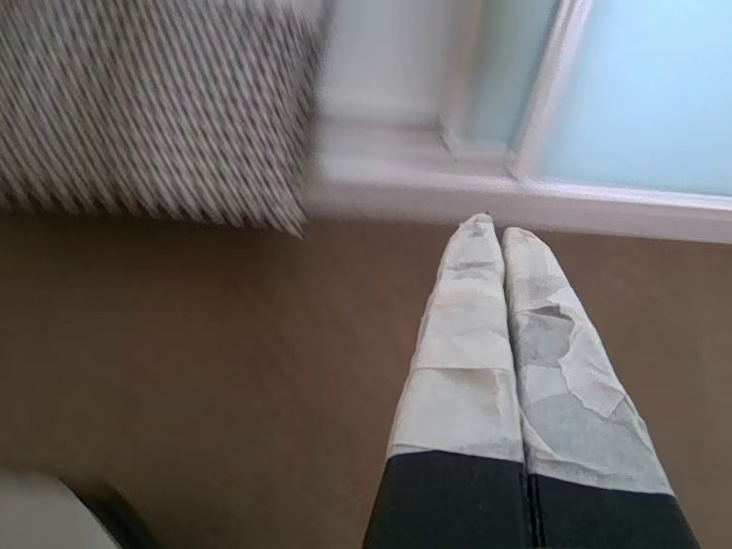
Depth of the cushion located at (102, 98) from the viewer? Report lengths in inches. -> Approx. 25.6 inches.
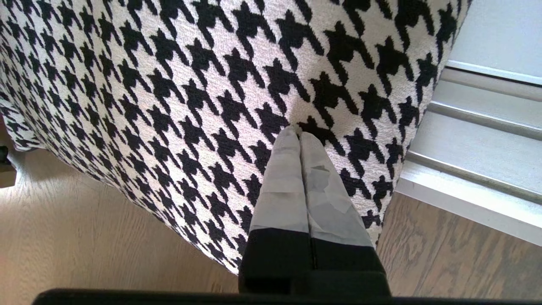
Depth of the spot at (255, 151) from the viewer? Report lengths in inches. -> Approx. 5.4 inches.
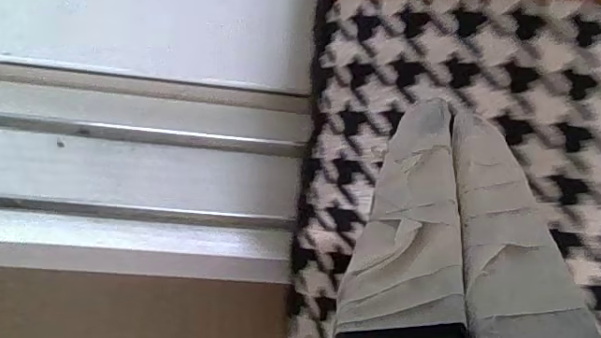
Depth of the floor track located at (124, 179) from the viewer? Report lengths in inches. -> Approx. 13.0 inches.
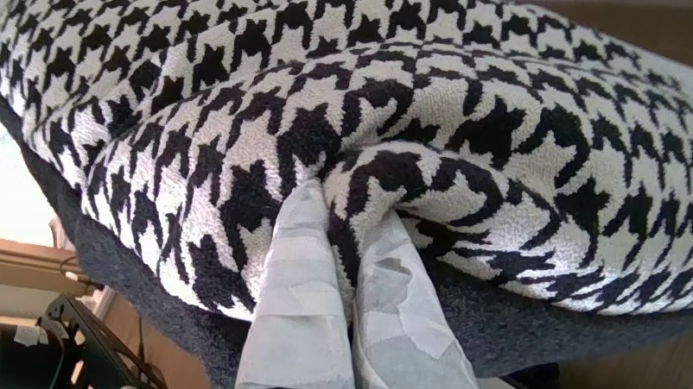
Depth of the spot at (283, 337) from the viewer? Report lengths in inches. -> Approx. 3.3 inches.
